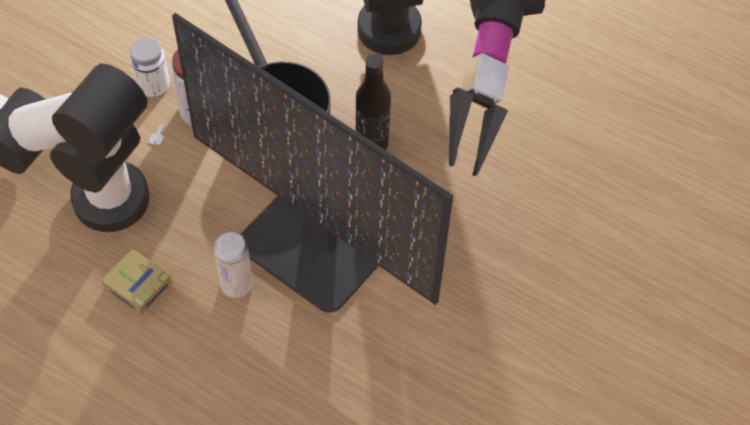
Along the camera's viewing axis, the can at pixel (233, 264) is 1.95 m out.
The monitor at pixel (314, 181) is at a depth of 1.91 m.
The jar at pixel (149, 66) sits 2.18 m from the camera.
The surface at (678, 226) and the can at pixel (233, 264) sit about 0.77 m from each other.
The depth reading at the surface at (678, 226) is 2.14 m.
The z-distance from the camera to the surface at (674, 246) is 2.12 m.
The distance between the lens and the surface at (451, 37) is 2.35 m.
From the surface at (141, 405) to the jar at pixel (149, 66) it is 0.61 m.
